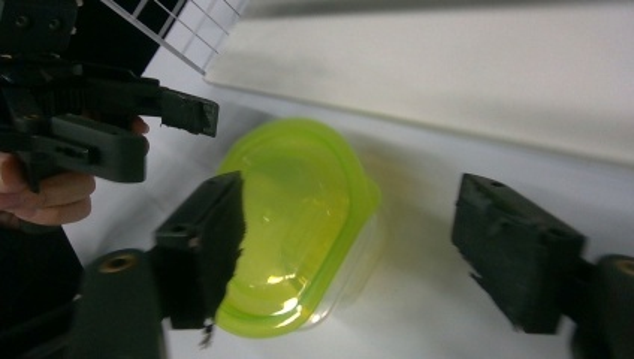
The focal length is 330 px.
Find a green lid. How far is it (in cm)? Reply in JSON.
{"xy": [311, 192], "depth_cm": 14.6}
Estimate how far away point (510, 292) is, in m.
0.08
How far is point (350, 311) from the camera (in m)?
0.17
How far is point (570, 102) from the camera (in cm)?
14.3
